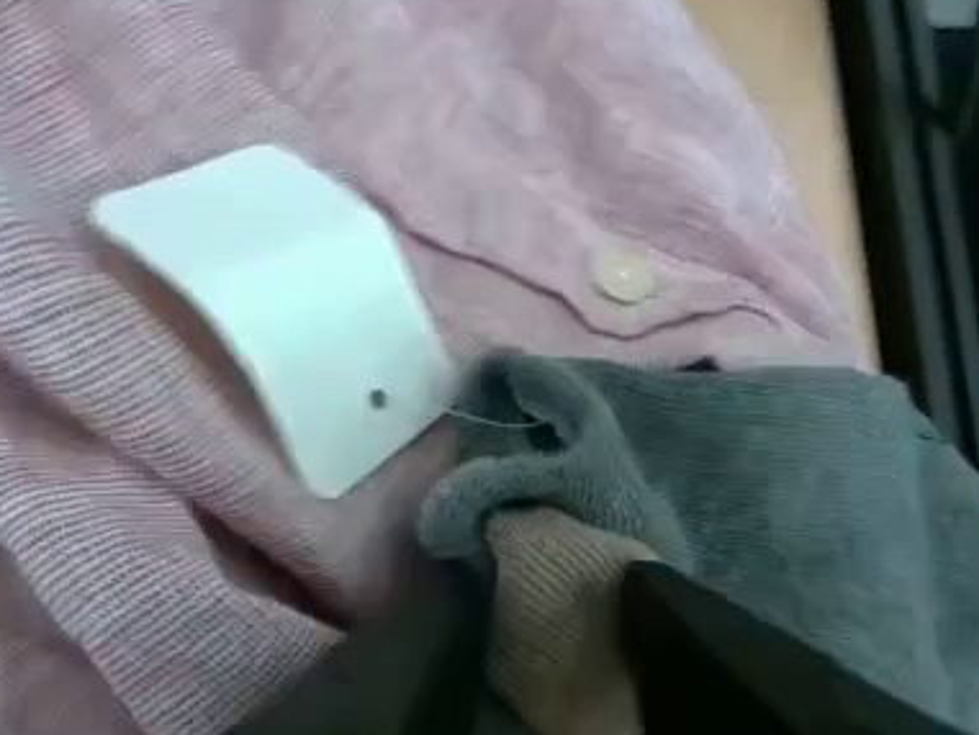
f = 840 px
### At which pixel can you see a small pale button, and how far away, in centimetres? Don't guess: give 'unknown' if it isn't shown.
(x=628, y=278), 16 cm

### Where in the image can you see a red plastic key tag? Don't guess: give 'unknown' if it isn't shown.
unknown

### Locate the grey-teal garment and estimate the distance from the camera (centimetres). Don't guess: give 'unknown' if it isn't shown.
(x=777, y=510), 12 cm

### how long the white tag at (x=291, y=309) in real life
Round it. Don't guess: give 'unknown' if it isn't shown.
5 cm

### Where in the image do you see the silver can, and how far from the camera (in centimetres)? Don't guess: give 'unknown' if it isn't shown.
unknown

